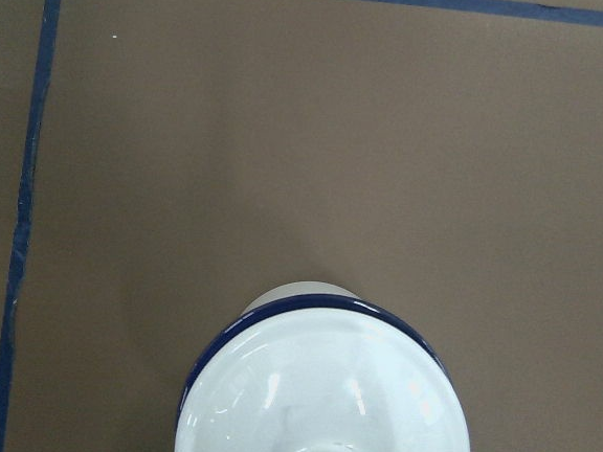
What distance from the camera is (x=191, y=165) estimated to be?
288 millimetres

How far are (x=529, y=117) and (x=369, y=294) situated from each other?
0.143 meters

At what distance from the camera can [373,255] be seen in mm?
289

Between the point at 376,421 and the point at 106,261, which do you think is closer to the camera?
the point at 376,421

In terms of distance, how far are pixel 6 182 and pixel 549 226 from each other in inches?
12.71

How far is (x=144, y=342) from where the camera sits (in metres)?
0.284

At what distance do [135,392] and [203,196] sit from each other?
0.121 m

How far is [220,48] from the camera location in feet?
0.953

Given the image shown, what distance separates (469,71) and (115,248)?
23.6 centimetres

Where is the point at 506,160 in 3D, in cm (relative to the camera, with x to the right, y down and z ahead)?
(12.2, -3.9, 29.2)

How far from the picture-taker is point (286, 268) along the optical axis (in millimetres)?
287

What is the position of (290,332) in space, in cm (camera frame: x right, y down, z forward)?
(-0.4, 3.6, 16.6)

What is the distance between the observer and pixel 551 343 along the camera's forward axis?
289 mm

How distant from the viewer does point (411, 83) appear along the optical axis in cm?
29.2

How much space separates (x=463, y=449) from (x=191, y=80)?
23.7 centimetres

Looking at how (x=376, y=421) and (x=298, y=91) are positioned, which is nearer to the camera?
(x=376, y=421)

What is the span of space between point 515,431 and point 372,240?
14.0 centimetres

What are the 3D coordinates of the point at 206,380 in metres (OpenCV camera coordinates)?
(-0.033, 0.053, 0.167)

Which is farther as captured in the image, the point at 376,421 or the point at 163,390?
the point at 163,390

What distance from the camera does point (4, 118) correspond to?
0.940ft

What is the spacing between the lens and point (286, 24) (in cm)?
29.2
